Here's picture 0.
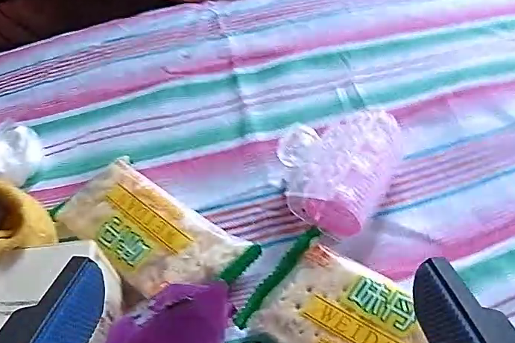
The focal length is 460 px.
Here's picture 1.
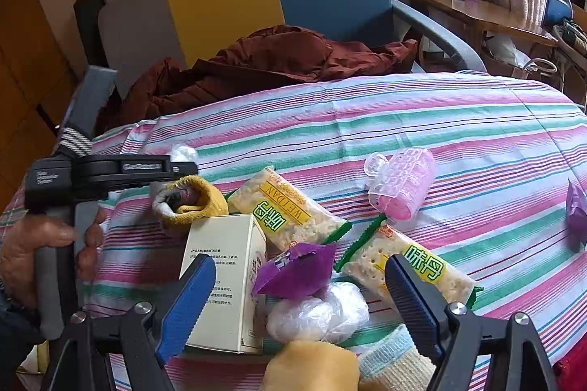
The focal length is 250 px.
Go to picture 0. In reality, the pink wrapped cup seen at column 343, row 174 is 6.4 centimetres wide.
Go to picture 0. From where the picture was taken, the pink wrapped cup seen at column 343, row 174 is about 22.5 centimetres away.
